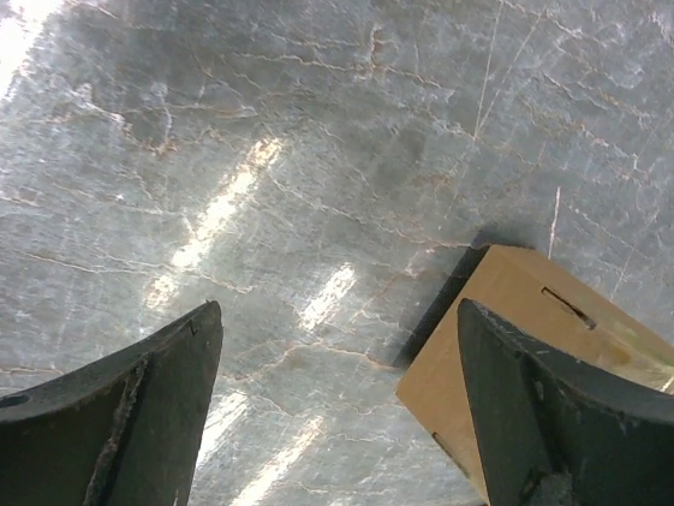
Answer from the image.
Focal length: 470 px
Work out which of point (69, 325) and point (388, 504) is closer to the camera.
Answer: point (69, 325)
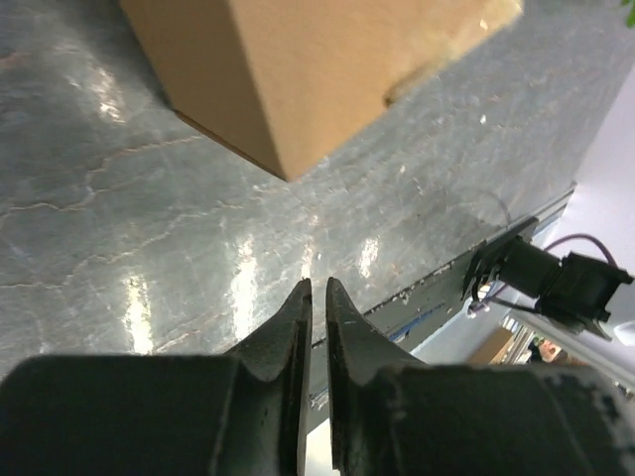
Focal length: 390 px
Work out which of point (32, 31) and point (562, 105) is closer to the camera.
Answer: point (32, 31)
